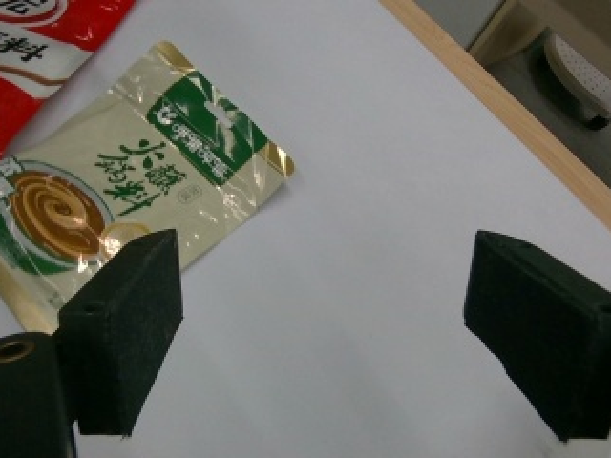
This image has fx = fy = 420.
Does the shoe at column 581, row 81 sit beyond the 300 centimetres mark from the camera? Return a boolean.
false

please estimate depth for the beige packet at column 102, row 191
From where the picture was taken, the beige packet at column 102, row 191 is about 22.9 centimetres away.

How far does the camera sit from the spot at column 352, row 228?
From where the picture was taken, the spot at column 352, row 228 is about 28.7 centimetres away.

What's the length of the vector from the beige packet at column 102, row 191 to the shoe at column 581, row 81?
In the real scene, the beige packet at column 102, row 191 and the shoe at column 581, row 81 are separated by 184.9 centimetres, point to point.

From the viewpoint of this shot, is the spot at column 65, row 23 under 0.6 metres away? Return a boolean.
true

